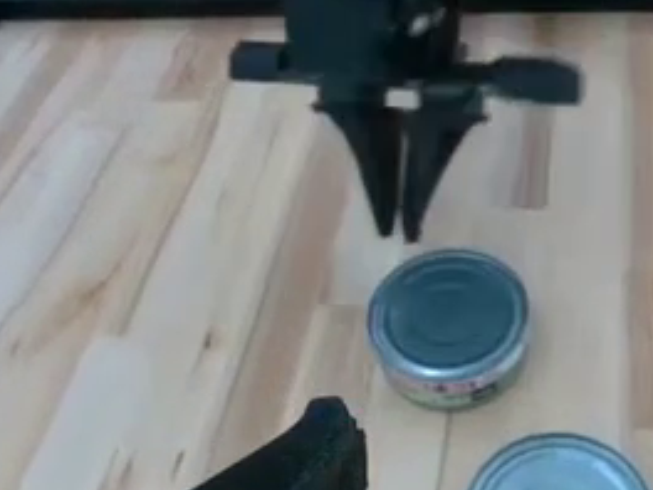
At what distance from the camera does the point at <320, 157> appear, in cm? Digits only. 58.1
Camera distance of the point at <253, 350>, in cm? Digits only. 48.0
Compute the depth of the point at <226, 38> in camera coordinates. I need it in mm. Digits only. 703
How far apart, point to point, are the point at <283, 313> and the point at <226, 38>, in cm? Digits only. 30.2
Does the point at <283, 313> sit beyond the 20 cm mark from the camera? yes
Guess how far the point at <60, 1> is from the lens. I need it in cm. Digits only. 76.6
